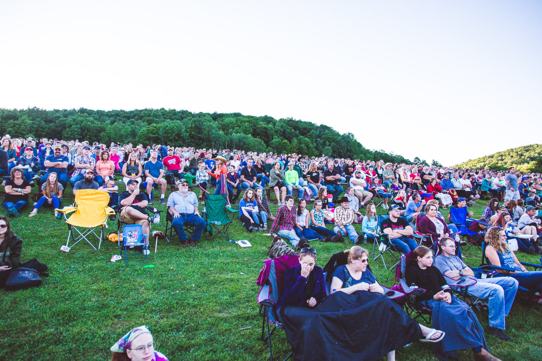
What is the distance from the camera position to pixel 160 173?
8.72 meters

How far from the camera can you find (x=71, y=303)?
10.3 feet

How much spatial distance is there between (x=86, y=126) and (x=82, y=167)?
39.5 m

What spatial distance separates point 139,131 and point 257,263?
43405 mm

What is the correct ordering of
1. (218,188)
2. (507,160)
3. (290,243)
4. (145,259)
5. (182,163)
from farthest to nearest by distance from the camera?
(507,160) → (182,163) → (218,188) → (290,243) → (145,259)

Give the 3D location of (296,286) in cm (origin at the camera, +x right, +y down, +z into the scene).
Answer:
(26, 108, 274)

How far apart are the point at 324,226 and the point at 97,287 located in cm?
502

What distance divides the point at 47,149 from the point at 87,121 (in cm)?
3900

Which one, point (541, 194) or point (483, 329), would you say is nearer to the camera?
point (483, 329)

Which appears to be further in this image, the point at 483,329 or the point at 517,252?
the point at 517,252

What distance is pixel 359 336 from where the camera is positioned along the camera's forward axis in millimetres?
2479

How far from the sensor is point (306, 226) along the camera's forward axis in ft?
22.0

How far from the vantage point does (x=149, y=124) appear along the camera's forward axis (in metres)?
47.3

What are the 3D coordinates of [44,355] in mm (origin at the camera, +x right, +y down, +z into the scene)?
(-1975, 1525, 2357)

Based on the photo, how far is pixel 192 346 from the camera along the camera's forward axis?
2.63 m

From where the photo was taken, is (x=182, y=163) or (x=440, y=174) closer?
(x=182, y=163)

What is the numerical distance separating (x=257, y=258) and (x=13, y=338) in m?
3.41

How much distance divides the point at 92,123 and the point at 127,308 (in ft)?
152

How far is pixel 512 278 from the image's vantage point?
3.46 m

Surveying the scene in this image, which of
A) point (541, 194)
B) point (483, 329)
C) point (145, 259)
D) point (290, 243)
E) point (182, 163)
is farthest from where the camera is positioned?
point (541, 194)

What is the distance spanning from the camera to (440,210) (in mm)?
10930

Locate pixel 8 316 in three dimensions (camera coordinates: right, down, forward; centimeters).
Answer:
(-270, 140, 279)

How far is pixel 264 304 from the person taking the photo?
2.59 metres
